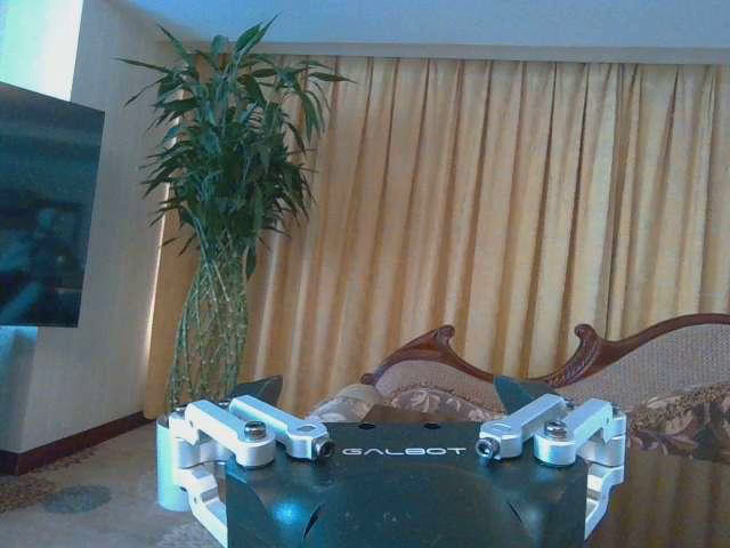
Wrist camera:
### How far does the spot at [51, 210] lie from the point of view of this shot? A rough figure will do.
around 1.8 meters

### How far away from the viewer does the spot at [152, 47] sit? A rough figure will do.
around 2.5 meters

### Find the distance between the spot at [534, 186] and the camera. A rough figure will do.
around 2.4 meters

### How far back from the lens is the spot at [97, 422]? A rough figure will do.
around 2.4 meters

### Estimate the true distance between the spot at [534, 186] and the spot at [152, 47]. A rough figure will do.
around 2.3 meters

